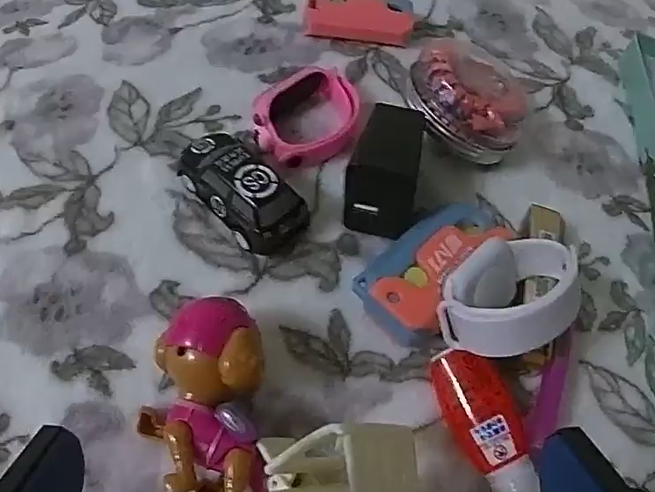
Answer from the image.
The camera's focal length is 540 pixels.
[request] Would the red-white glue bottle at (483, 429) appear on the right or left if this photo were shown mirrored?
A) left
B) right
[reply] A
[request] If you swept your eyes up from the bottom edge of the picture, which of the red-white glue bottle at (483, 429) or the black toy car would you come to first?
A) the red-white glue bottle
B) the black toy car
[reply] A
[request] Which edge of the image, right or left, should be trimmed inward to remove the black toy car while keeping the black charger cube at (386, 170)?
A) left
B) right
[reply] A
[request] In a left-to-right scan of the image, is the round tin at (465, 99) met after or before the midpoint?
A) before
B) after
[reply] B
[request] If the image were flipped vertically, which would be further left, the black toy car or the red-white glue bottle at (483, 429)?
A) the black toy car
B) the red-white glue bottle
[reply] A
